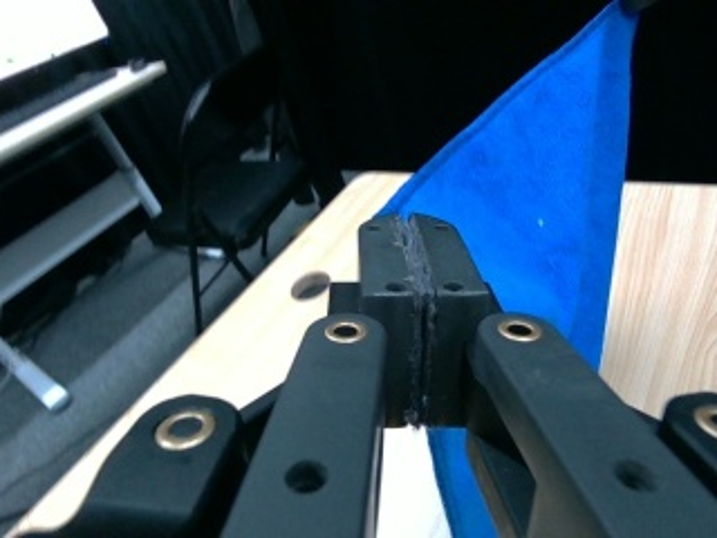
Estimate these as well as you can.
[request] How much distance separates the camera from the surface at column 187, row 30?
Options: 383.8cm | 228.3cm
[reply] 228.3cm
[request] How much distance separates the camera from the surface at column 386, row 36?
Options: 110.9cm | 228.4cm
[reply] 110.9cm
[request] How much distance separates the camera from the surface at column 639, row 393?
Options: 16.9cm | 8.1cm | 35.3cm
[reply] 35.3cm
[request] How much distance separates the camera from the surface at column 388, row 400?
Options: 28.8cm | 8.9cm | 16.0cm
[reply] 8.9cm
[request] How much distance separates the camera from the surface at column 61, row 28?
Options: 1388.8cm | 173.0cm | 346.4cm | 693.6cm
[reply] 173.0cm
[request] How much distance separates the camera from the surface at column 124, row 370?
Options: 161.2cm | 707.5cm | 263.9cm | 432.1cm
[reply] 161.2cm
